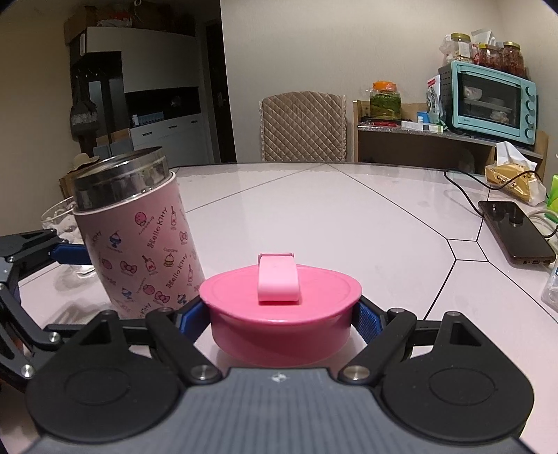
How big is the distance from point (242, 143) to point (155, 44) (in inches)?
68.97

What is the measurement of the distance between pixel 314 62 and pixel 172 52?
196.9 cm

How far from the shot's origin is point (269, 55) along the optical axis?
3.743 ft

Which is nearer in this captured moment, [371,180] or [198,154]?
[371,180]

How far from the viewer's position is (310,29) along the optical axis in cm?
101.0

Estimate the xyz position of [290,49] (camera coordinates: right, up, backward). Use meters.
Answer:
(0.049, 0.966, -1.095)

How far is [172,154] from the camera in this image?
2406mm

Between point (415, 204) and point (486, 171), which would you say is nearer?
point (415, 204)

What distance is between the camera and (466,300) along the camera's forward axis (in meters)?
0.18

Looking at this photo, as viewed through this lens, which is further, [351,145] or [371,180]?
[351,145]

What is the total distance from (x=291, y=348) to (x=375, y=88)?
3.923 ft

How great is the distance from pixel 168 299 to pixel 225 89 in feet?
10.26

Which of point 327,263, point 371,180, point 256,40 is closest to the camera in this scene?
point 327,263

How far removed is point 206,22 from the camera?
224.4 cm

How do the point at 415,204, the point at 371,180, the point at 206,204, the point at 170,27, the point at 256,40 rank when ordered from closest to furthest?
the point at 415,204
the point at 206,204
the point at 371,180
the point at 256,40
the point at 170,27

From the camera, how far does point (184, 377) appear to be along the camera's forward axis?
55 mm

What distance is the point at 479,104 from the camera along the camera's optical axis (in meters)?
0.72

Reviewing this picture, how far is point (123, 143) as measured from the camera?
1.93 meters

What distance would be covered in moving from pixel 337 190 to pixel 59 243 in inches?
15.44

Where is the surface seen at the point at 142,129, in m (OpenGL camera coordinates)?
(-1.270, 0.973, -1.997)

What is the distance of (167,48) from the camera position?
1997mm

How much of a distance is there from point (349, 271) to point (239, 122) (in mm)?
1379

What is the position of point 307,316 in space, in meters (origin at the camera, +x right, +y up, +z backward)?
(0.011, -0.033, -0.103)
